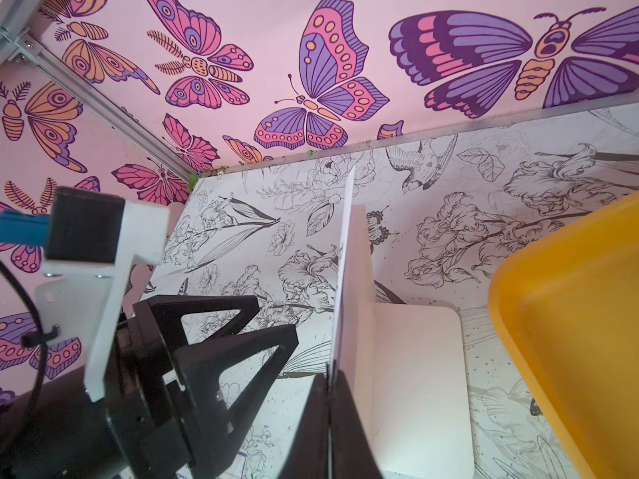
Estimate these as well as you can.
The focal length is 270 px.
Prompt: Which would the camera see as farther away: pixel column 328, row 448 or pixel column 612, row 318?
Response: pixel column 612, row 318

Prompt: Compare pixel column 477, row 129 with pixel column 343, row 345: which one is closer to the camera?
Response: pixel column 343, row 345

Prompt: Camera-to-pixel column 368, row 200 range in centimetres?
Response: 43.0 cm

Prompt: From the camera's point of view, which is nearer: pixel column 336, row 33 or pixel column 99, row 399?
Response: pixel column 99, row 399

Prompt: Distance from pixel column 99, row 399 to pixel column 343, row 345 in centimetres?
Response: 12.3 cm

